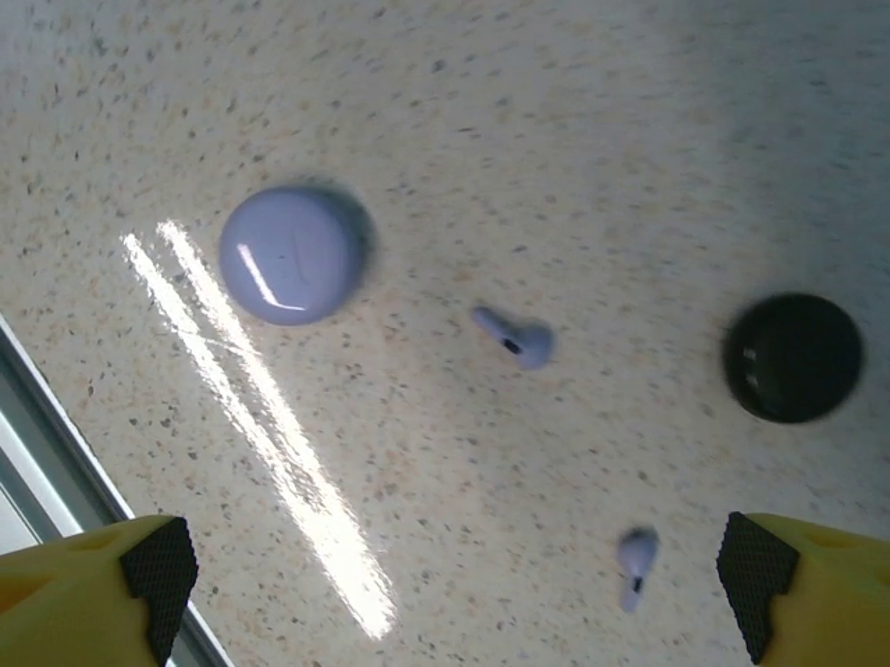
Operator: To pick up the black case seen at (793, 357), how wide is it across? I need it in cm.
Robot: 4.8 centimeters
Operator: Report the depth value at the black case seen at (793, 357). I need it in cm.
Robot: 19.5 centimeters
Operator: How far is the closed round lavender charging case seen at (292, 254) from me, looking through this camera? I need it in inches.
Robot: 7.4 inches
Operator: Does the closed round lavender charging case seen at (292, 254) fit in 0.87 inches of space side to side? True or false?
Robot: false
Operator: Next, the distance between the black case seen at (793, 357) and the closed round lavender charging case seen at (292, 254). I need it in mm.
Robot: 182 millimeters
